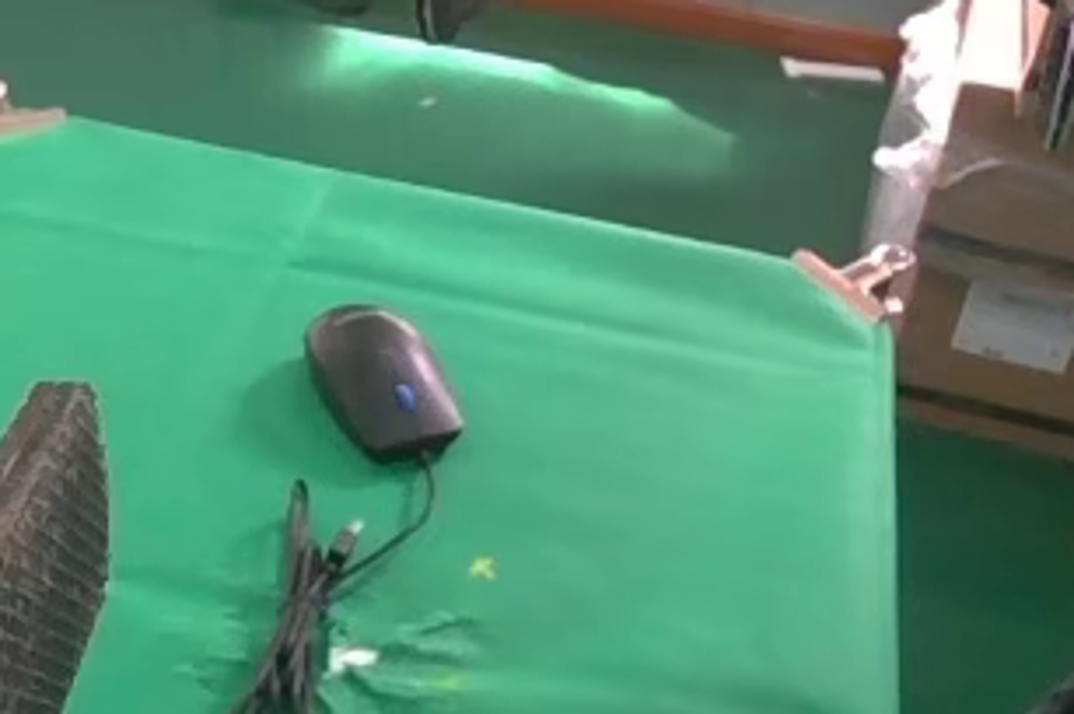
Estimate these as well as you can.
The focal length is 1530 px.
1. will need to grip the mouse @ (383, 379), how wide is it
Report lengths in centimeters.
around 6.0cm
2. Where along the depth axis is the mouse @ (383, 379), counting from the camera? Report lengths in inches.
around 29.2in
